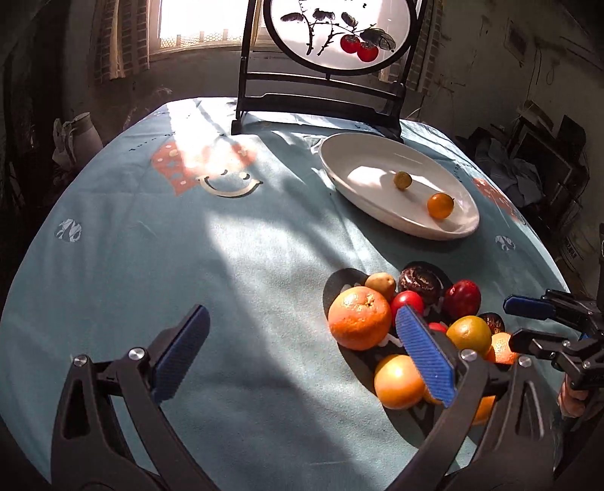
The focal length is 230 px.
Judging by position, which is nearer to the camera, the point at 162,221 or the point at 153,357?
the point at 153,357

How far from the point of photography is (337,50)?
1.126 feet

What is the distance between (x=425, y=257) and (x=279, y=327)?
0.581 ft

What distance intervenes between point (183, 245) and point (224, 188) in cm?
9.4

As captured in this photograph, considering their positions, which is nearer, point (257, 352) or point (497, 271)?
point (257, 352)

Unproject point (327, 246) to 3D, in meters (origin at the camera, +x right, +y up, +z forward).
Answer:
(0.024, -0.006, 0.222)

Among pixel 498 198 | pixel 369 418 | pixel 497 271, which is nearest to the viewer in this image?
pixel 369 418

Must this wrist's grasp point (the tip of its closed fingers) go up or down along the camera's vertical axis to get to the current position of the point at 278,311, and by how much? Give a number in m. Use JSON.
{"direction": "down", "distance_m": 0.019}

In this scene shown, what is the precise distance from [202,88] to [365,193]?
38.36 inches

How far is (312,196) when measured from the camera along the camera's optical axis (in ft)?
0.893

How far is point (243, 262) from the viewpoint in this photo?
193 mm

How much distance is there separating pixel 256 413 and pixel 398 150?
17.18 inches

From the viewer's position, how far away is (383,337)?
145 millimetres

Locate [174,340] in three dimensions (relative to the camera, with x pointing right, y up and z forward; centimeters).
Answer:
(-5.1, -4.0, 7.6)

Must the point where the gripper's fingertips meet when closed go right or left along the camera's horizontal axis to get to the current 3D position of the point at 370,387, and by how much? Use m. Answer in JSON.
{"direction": "right", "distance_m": 0.050}

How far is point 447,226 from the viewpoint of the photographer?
10.65 inches

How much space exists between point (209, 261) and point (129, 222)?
109 millimetres

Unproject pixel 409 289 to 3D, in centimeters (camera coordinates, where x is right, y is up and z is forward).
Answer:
(9.2, -4.3, 18.2)

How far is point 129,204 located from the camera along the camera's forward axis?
208mm

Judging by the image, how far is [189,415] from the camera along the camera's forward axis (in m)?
0.104

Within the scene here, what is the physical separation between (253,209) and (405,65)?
0.463 meters

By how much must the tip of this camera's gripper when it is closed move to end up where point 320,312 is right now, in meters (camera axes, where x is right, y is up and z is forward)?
(0.015, -0.022, 0.044)

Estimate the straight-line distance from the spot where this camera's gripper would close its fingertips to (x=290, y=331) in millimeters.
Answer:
44

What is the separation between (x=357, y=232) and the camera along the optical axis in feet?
0.791

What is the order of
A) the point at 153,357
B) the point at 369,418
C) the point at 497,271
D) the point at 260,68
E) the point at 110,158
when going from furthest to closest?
the point at 260,68, the point at 110,158, the point at 497,271, the point at 369,418, the point at 153,357

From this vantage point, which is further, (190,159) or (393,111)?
(393,111)

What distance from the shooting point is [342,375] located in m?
0.142
